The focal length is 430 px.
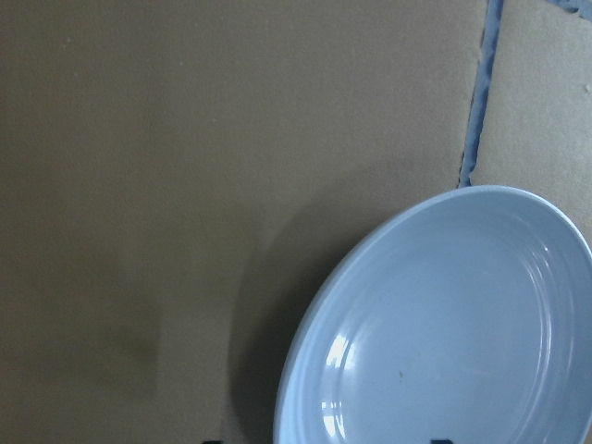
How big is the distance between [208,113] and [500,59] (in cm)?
15.3

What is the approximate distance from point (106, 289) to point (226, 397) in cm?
6.8

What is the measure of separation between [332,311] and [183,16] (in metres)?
0.129

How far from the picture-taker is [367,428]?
0.208 meters

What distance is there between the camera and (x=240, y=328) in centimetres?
18.1

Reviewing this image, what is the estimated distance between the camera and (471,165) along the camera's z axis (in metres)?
0.220

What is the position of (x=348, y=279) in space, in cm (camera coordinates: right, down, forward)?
(2.2, 2.3, 18.0)

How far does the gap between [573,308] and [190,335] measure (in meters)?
0.215

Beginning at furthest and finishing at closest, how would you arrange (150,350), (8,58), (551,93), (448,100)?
(551,93)
(448,100)
(150,350)
(8,58)

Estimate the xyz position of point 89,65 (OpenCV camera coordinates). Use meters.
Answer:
(-0.071, -0.055, 0.147)

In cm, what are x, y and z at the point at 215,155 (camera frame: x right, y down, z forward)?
(-3.1, -2.7, 16.8)

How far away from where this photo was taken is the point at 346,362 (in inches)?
7.79

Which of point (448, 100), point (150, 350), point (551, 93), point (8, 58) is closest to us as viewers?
point (8, 58)

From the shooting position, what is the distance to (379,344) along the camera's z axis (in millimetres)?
206

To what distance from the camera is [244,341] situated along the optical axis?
18.3 centimetres

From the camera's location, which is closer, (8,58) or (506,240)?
(8,58)

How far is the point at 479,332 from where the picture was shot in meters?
0.232

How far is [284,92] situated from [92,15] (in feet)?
0.241

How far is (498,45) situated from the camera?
8.53 inches

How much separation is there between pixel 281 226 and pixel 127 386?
87 millimetres

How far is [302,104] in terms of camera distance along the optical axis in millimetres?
180

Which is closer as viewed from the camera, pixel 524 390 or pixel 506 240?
pixel 506 240
